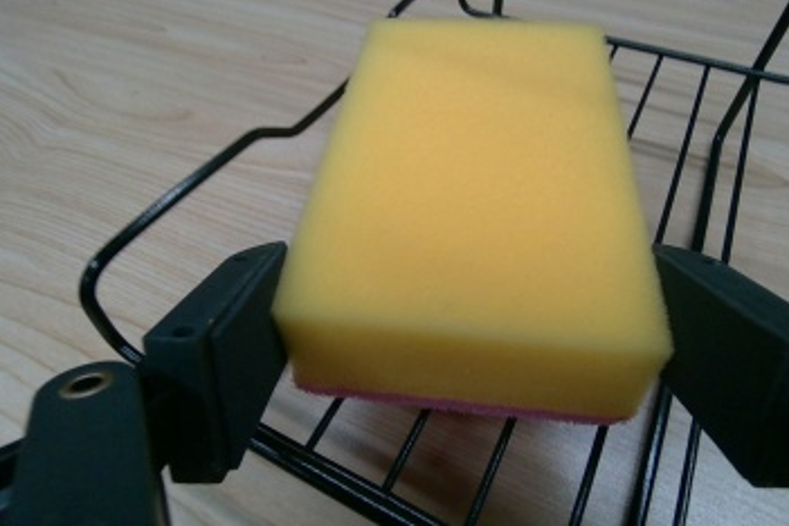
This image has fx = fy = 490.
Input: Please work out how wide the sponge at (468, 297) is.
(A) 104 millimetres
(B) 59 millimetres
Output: B
